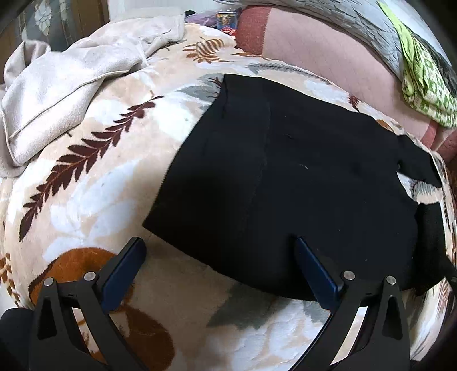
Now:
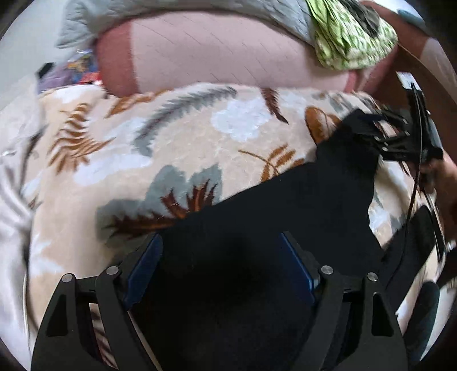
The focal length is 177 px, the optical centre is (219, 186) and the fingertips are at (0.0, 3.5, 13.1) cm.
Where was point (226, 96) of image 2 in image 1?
[322, 81]
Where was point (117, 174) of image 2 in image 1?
[230, 69]
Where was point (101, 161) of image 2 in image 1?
[220, 64]
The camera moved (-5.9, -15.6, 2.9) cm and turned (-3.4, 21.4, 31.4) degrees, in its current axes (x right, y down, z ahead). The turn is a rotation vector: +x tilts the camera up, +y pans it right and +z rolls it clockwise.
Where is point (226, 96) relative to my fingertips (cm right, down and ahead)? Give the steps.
In image 1: (322, 81)
Lens distortion: too large to triangulate
Depth: about 29.8 cm
Right of the camera: about 1.4 cm
Down from the camera: about -16.8 cm
From the fingertips = (right, down, depth) - fingertips = (1.4, -16.8, 29.8) - (0.0, 3.5, 13.1) = (1.4, -20.3, 16.7) cm
Between the fingers? no
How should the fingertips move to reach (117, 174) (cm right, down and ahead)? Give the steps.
In image 1: (230, 69)
Lens distortion: too large to triangulate
Depth: about 18.5 cm
Right of the camera: about -12.2 cm
Down from the camera: about -1.5 cm
From the fingertips = (right, down, depth) - fingertips = (-12.2, -1.5, 18.5) - (0.0, 3.5, 13.1) = (-12.2, -5.0, 5.4) cm
Between the fingers? no
